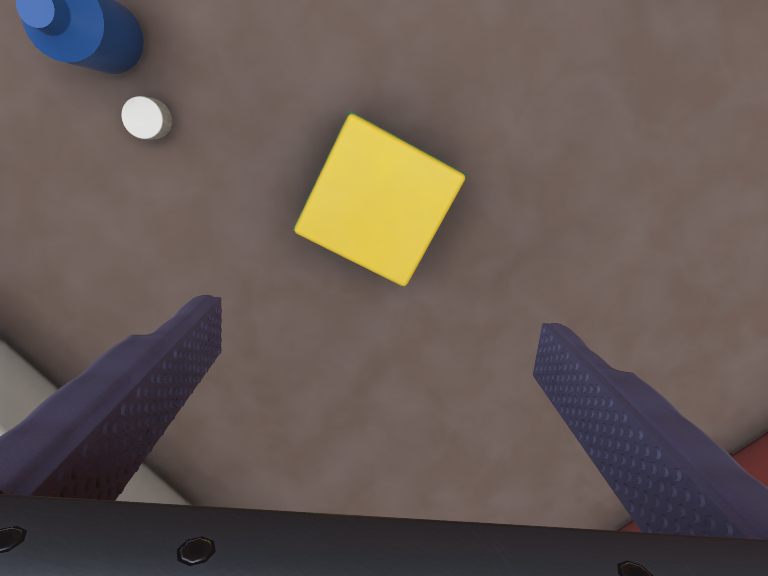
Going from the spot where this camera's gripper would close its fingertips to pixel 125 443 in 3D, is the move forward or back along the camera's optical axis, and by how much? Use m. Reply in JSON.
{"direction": "back", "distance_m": 0.085}

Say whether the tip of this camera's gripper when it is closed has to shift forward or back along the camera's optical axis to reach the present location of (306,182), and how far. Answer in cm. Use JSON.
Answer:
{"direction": "forward", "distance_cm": 22.8}

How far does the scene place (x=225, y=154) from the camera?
1.402 ft

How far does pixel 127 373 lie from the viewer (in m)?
0.131

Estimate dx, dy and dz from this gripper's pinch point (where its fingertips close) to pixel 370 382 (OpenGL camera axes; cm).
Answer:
(-1.2, -7.1, -28.2)

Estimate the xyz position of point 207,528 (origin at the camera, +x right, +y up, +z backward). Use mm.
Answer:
(-24, -33, -69)

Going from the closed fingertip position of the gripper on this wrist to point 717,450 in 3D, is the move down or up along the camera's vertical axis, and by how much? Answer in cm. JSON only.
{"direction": "down", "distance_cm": 1.9}

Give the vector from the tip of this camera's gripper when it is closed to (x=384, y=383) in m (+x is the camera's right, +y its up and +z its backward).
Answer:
(0.001, -0.072, -0.283)

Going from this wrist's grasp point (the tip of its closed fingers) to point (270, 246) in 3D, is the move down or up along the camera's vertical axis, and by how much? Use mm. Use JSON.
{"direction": "up", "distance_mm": 57}

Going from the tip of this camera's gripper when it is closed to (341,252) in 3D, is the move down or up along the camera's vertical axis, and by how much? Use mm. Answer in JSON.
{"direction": "up", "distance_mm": 47}

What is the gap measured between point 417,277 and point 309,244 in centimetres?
10.2

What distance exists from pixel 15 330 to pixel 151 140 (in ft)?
0.724

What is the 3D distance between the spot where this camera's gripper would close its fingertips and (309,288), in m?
0.264

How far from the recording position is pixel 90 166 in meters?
0.427

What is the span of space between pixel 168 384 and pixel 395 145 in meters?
0.265

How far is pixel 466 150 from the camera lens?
432 mm

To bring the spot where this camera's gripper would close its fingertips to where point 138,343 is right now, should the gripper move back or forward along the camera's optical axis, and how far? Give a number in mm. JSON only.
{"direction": "back", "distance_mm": 58}

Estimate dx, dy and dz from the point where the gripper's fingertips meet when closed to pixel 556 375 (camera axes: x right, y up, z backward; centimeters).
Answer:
(6.4, -1.2, 2.1)

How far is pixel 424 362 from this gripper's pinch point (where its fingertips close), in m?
0.285

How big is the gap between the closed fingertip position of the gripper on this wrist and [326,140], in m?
0.267
